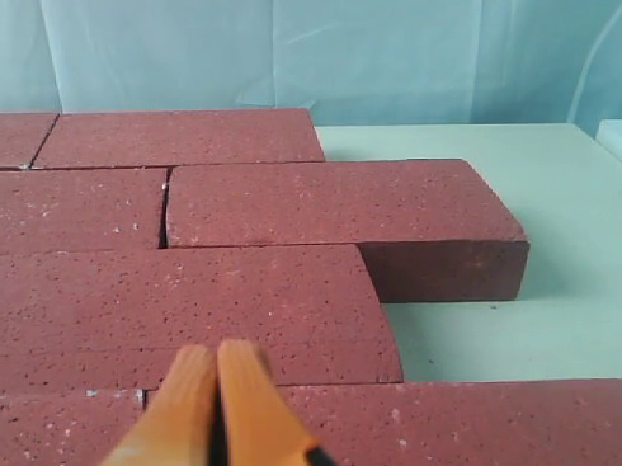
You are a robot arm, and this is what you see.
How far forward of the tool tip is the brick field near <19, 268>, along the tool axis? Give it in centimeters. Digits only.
24.9
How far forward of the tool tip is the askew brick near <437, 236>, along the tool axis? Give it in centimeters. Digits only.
27.6
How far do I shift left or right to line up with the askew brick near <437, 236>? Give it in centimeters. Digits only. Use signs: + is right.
+14.3
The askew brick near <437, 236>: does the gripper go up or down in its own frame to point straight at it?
down
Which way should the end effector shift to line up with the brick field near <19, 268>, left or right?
left
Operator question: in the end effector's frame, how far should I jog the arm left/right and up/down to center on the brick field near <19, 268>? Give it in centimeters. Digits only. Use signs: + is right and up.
(-12.1, -8.8)
